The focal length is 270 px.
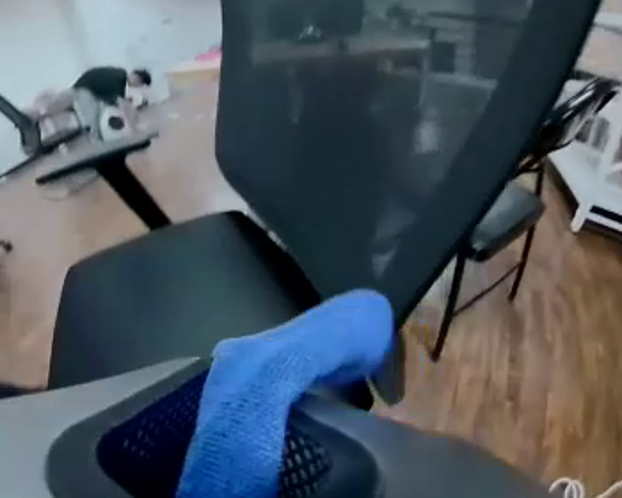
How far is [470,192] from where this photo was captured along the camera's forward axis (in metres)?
0.157

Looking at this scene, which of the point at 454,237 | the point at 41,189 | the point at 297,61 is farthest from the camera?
the point at 41,189

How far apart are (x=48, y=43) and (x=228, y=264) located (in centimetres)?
411.9

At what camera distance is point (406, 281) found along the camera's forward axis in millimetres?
209

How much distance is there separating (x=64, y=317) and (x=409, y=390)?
0.847m

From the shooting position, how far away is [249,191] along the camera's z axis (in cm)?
37.6

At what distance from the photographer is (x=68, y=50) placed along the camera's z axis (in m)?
1.983

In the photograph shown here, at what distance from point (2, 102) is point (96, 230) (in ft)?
3.857

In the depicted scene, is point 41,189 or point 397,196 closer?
point 397,196

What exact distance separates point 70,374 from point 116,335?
9.7 centimetres

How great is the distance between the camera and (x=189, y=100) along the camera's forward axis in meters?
3.211

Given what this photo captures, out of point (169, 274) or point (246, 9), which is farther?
point (169, 274)

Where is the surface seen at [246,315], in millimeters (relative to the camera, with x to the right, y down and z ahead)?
(-92, 100, 386)

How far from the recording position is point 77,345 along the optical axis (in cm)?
30.9

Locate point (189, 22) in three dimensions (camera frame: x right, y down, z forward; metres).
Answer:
(-1.878, -4.084, 3.506)

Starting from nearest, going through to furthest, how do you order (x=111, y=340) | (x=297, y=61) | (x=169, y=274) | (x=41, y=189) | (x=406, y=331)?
(x=297, y=61), (x=111, y=340), (x=169, y=274), (x=406, y=331), (x=41, y=189)

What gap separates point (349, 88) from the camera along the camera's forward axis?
0.197 metres

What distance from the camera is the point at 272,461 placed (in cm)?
6.9

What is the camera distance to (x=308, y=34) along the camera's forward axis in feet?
0.685

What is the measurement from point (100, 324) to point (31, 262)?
1310 millimetres

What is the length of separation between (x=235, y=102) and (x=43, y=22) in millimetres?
4106

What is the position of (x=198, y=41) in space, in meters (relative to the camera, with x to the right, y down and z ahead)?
(-1.842, -3.885, 3.862)

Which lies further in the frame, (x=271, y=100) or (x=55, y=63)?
(x=55, y=63)
